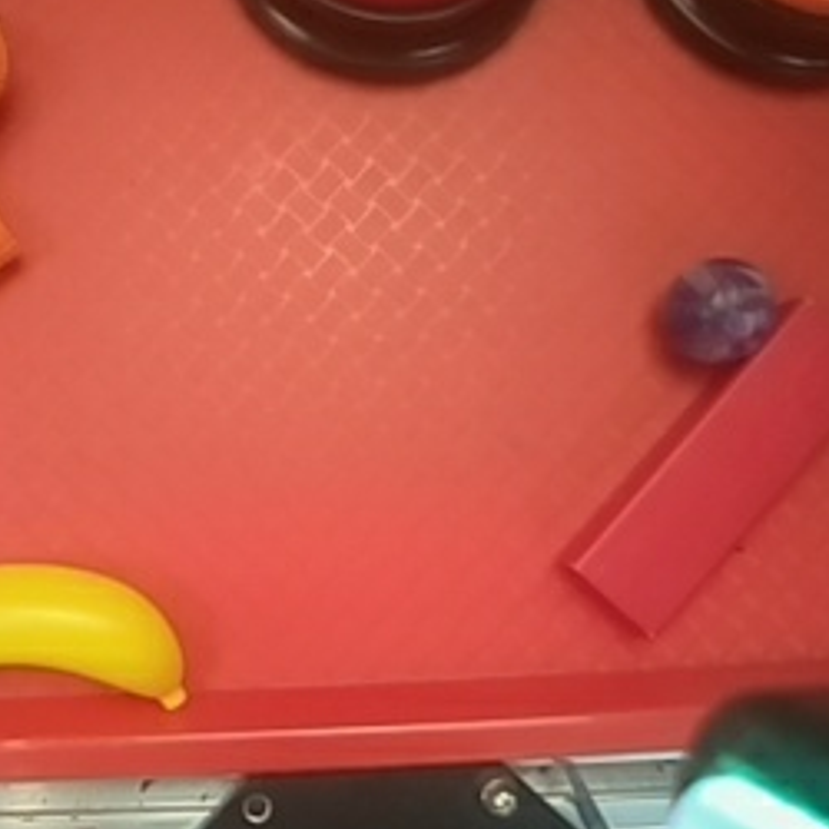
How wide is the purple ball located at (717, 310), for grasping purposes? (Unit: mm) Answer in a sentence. The estimated width of the purple ball located at (717, 310) is 29 millimetres.
